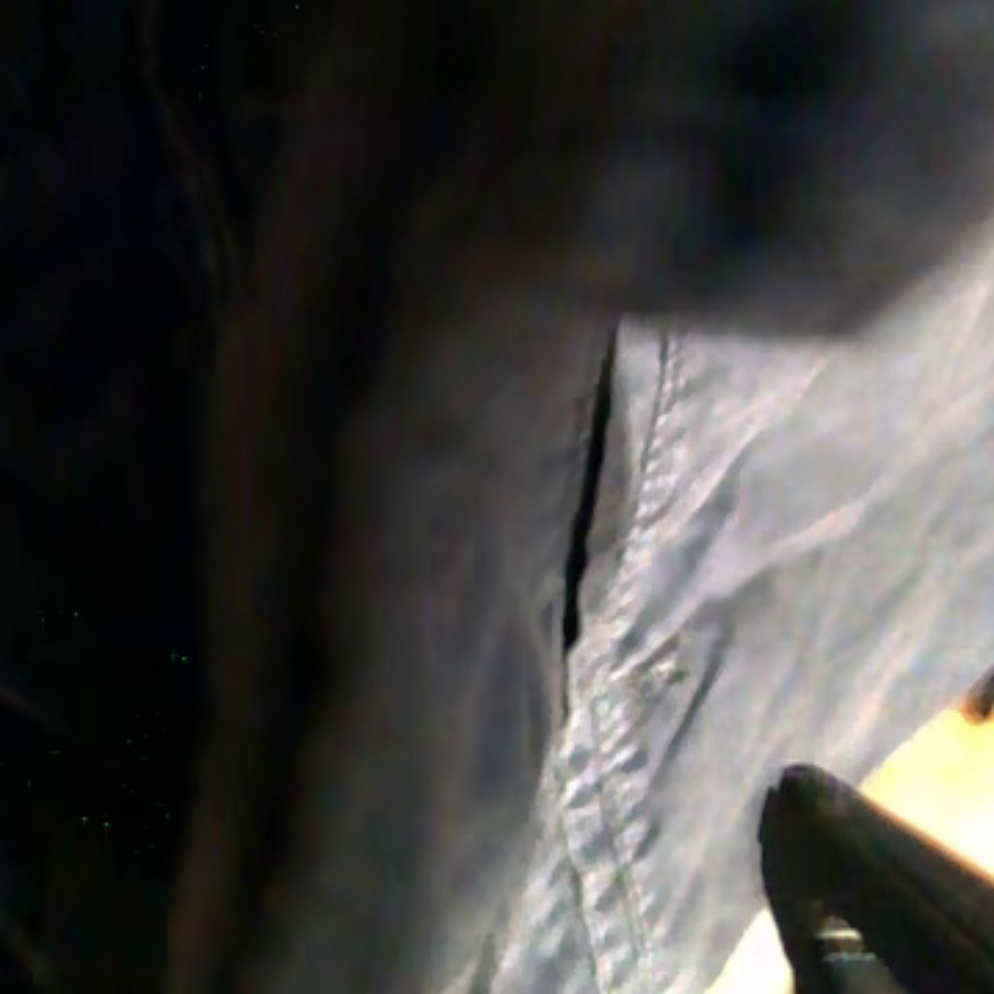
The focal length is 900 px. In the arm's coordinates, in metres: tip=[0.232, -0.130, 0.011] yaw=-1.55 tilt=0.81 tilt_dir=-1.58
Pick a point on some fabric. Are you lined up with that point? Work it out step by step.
Fabric: at (280, 456)
Going straight down, the gripper lands at: (296, 714)
Offset right in the image: about -0.004 m
Offset up in the image: about 0.038 m
Image right, in the arm's axes = (cos(yaw), sin(yaw)) = (cos(-1.55), sin(-1.55)) = (0.021, -1.000)
Image up, in the arm's axes = (-sin(yaw), cos(yaw)) = (1.000, 0.021)
Move = offset right * image right + offset up * image up = -0.004 * (0.021, -1.000) + 0.038 * (1.000, 0.021) = (0.038, 0.005) m
Target = tip + move = (0.232, -0.130) + (0.038, 0.005) = (0.270, -0.125) m
Length of the move = sqrt(0.038^2 + 0.005^2) = 0.038 m
Lined up (within 0.02 m)? 0.038 >= 0.02, so no
